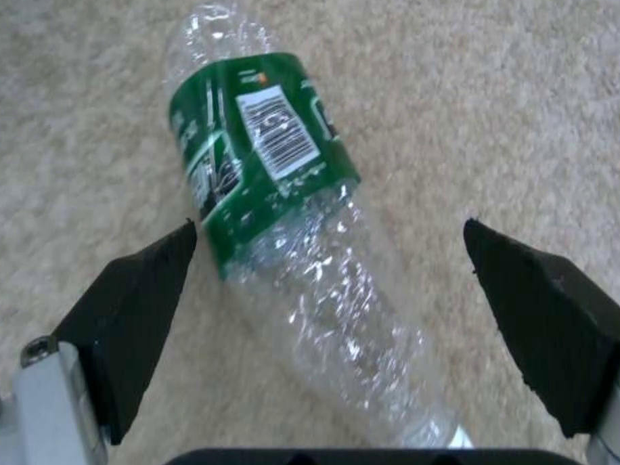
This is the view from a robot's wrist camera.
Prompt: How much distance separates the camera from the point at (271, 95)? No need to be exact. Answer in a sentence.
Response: The point at (271, 95) sits about 14 cm away.

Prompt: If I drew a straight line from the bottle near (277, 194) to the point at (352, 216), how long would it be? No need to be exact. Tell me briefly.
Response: Estimated: 3 cm.

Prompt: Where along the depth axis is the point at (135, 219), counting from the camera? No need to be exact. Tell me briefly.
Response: 16 cm or so.

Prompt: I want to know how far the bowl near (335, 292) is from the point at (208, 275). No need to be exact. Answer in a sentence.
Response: I'd need a view that shows the bowl, and this one doesn't.

